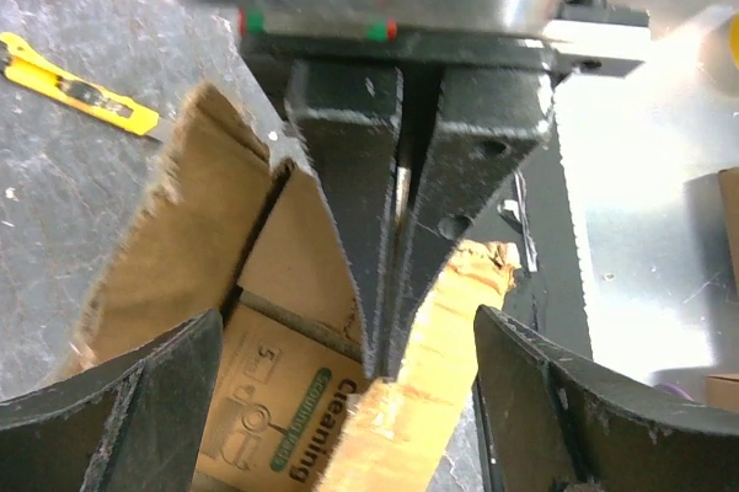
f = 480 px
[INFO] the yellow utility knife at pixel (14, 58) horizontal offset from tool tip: Left by 256 mm
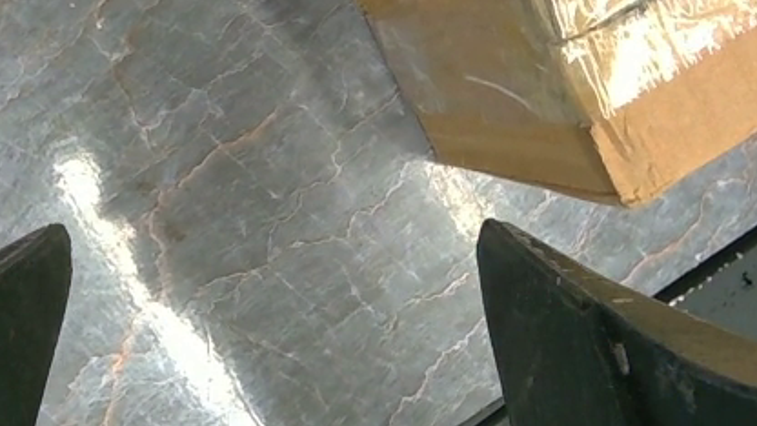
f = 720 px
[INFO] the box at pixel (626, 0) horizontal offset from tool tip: Right by 106 mm
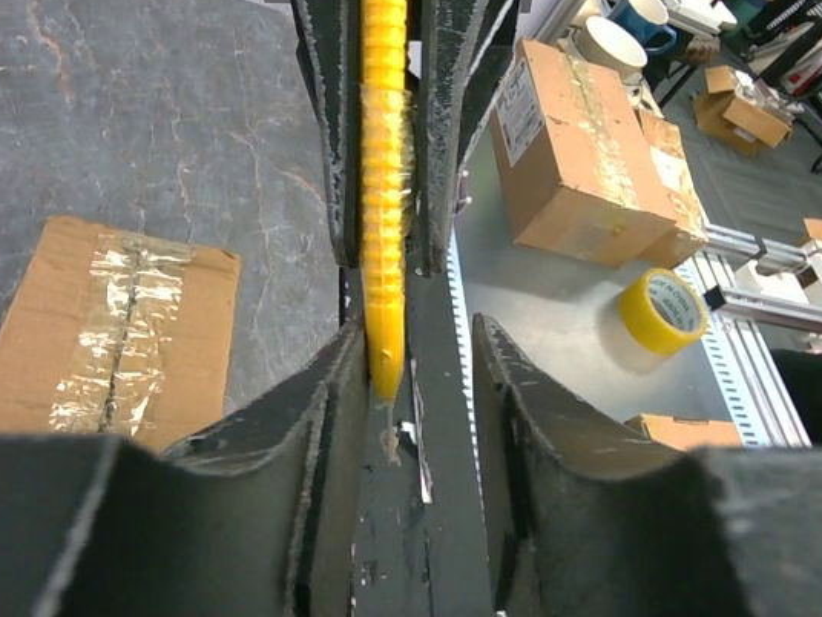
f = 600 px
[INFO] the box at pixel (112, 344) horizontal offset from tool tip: Left by 163 mm
